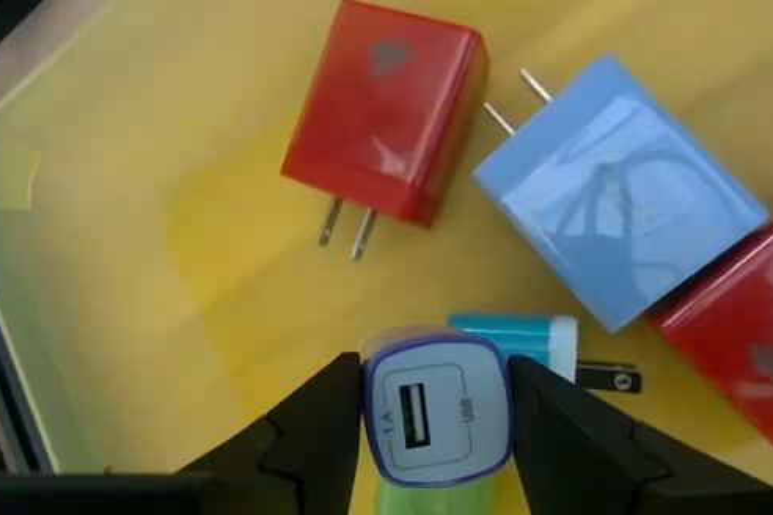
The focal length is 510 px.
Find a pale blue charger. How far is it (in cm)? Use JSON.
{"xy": [616, 192], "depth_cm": 12.3}
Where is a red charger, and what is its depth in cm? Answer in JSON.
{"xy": [384, 115], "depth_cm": 14.4}
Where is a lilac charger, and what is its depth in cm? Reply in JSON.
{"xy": [439, 412], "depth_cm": 9.5}
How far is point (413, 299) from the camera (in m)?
0.172
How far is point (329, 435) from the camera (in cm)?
7.2
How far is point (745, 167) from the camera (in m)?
0.142
